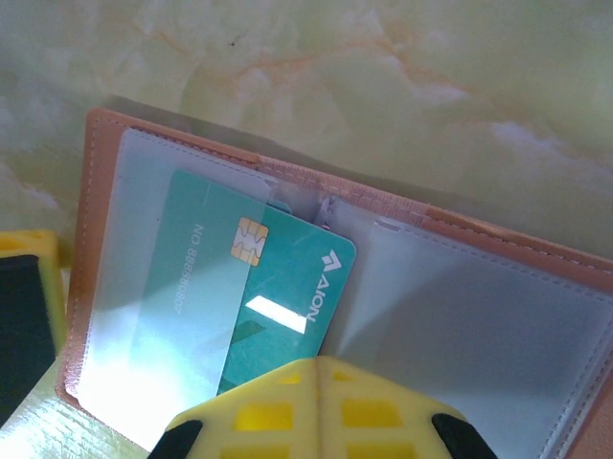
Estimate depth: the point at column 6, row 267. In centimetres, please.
around 9.0 cm
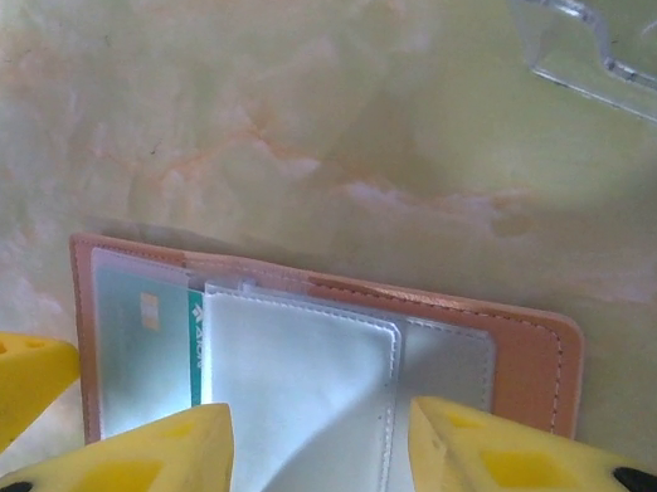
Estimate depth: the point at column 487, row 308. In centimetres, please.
around 10.2 cm
